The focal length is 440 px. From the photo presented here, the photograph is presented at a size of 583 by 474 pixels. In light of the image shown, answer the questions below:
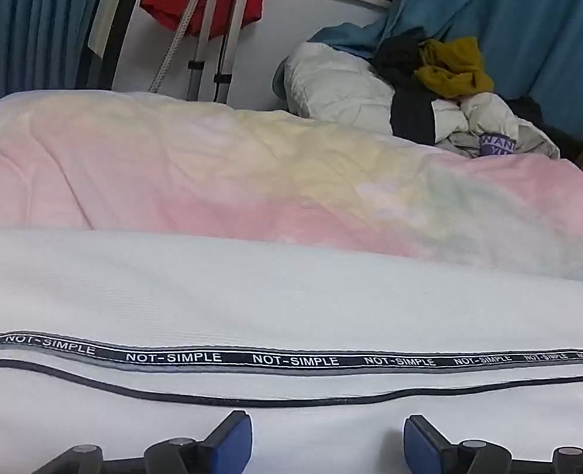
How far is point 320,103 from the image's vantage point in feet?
3.55

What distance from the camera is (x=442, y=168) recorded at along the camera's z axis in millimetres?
522

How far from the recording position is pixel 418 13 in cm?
138.2

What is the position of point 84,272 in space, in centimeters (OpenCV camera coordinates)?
(-10.7, 1.4, 21.2)

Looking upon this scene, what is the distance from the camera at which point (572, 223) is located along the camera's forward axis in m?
0.46

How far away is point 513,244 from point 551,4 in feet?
5.41

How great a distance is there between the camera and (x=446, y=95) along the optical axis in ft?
3.88

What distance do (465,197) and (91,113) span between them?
41.2 centimetres

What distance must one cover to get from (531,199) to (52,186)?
51.6cm

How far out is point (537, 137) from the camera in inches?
45.26

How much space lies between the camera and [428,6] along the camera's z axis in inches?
54.35

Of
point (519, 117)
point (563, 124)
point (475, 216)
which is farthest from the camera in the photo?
point (563, 124)

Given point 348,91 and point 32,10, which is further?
point 32,10

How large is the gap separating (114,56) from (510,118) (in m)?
1.07

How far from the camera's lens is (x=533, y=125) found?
1300 millimetres

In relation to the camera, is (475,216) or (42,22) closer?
(475,216)

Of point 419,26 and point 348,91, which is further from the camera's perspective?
point 419,26

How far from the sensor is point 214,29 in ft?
4.62

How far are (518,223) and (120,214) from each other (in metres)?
0.39

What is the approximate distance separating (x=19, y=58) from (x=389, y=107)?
1.41 meters

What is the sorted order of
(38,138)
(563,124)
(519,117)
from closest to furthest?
(38,138), (519,117), (563,124)

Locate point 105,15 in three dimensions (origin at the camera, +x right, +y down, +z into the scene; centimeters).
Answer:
(-53.5, -66.1, 109.5)

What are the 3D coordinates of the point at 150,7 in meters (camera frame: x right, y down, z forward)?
(-0.467, -0.772, 1.285)
